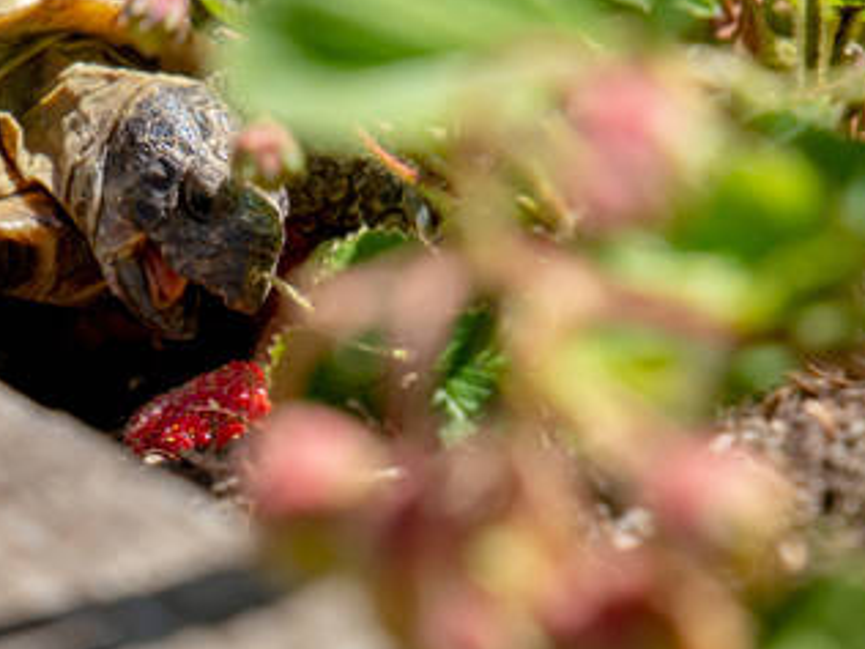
Which one is more in the foreground, the green leaf located at 398,34 or the red strawberry? The green leaf
What depth does the camera see the surface at 4,64 at? No need to be exact. 26 in
Estimate the distance from the camera to the surface at 277,56. No need to be exact. 13 in
depth of the surface at 499,6
No need to be exact. 13 in
Check whether the distance from the camera to the surface at 4,223 is below 10 in. (Y/N) N
From the green leaf located at 398,34, how far is the red strawberry located at 201,412? No need to be exact. 8 in
